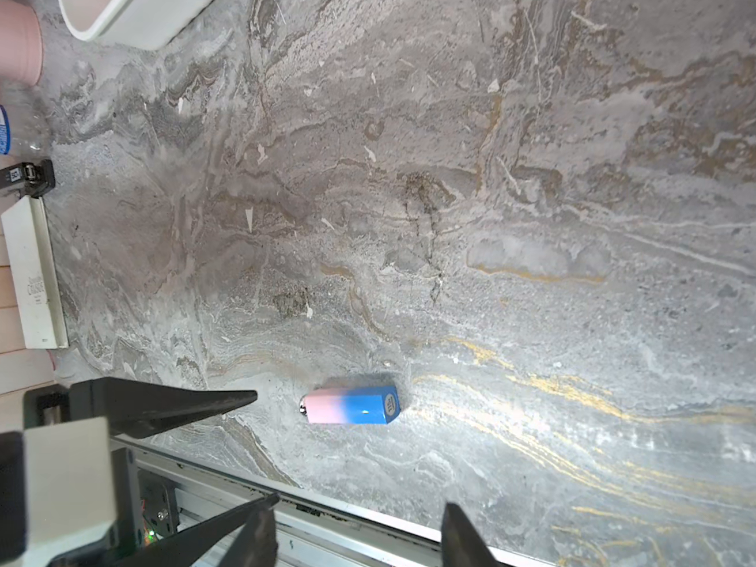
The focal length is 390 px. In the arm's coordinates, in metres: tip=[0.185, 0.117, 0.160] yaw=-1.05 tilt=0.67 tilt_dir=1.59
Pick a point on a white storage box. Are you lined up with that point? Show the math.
White storage box: at (138, 15)
Spot straight below the gripper: (517, 366)
Gap right in the picture ≈ -0.282 m
Gap up in the picture ≈ 0.223 m
Picture right, in the arm's axes = (cos(yaw), sin(yaw)) = (cos(-1.05), sin(-1.05)) = (0.498, -0.867)
Picture up, in the arm's axes = (-sin(yaw), cos(yaw)) = (0.867, 0.498)
Move = gap right * picture right + gap up * picture up = -0.282 * (0.498, -0.867) + 0.223 * (0.867, 0.498) = (0.053, 0.356) m
New position = tip + move = (0.185, 0.117) + (0.053, 0.356) = (0.238, 0.473) m
Distance to move = sqrt(0.053^2 + 0.356^2) = 0.360 m
Lined up (within 0.02 m)? 0.360 >= 0.02, so no
